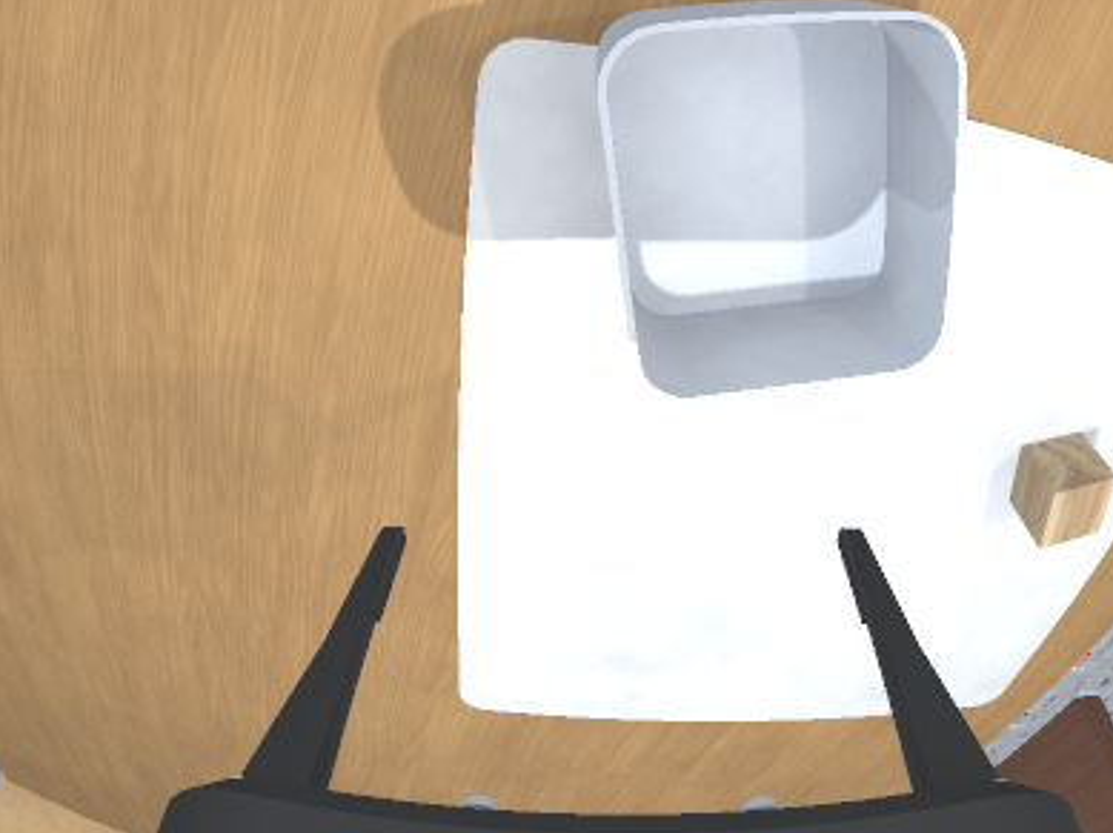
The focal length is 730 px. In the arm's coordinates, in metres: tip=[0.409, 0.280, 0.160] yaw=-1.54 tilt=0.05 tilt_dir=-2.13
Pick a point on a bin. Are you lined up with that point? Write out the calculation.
Bin: pixel (782, 190)
Going straight down, the gripper lands at: (607, 272)
Error right in the picture ≈ 0.061 m
Error up in the picture ≈ 0.032 m
Picture right, in the arm's axes = (cos(yaw), sin(yaw)) = (cos(-1.54), sin(-1.54)) = (0.031, -1.000)
Picture up, in the arm's axes = (-sin(yaw), cos(yaw)) = (1.000, 0.031)
Move = error right × picture right + error up × picture up = 0.061 × (0.031, -1.000) + 0.032 × (1.000, 0.031) = (0.034, -0.060) m
New position = tip + move = (0.409, 0.280) + (0.034, -0.060) = (0.443, 0.220) m
Distance to move = √(0.034² + (-0.060)²) = 0.069 m
Lined up (within 0.02 m)? 0.069 ≥ 0.02, so no
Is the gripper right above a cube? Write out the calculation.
Cube: pixel (1062, 488)
Going straight down, the gripper lands at: (607, 272)
Error right in the picture ≈ 0.202 m
Error up in the picture ≈ -0.089 m
Picture right, in the arm's axes = (cos(yaw), sin(yaw)) = (cos(-1.54), sin(-1.54)) = (0.031, -1.000)
Picture up, in the arm's axes = (-sin(yaw), cos(yaw)) = (1.000, 0.031)
Move = error right × picture right + error up × picture up = 0.202 × (0.031, -1.000) + (-0.089) × (1.000, 0.031) = (-0.083, -0.205) m
New position = tip + move = (0.409, 0.280) + (-0.083, -0.205) = (0.326, 0.075) m
Distance to move = √((-0.083)² + (-0.205)²) = 0.221 m
Lined up (within 0.02 m)? 0.221 ≥ 0.02, so no
